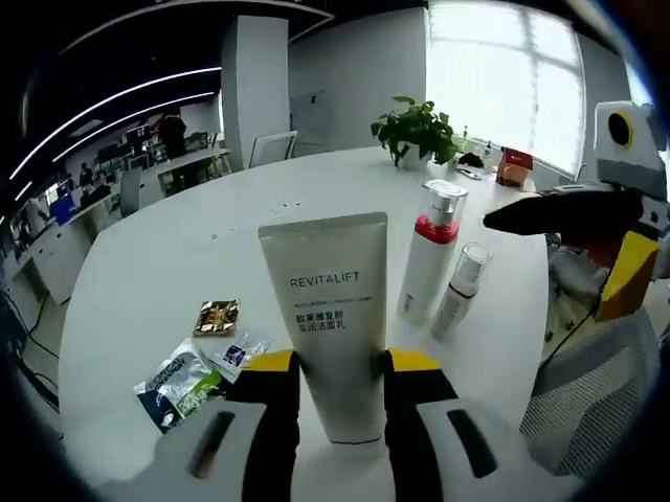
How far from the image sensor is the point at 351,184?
2.311ft

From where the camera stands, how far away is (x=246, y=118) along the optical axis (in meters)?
2.189

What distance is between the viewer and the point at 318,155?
1.185 m

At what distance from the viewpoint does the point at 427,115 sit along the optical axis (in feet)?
2.585

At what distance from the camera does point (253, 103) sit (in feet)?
7.019

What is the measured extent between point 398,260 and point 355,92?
289.0 centimetres

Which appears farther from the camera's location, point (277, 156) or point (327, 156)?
point (277, 156)

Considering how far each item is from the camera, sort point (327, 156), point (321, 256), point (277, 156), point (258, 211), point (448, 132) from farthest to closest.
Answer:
point (277, 156) > point (327, 156) > point (448, 132) > point (258, 211) > point (321, 256)

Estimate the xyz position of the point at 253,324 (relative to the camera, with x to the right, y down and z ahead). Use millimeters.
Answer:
(-109, 94, 255)

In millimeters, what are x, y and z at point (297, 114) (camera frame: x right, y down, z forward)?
(-704, -2270, 3141)

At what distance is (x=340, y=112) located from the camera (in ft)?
8.693

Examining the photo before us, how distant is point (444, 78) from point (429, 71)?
0.625 ft

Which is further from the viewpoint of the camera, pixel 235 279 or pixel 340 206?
pixel 340 206

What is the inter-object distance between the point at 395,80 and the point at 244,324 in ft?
9.169

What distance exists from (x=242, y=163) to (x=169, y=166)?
38.14 inches

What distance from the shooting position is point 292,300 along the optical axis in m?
0.089

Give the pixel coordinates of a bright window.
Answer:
[503, 73]

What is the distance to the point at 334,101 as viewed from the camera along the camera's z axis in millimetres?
2622
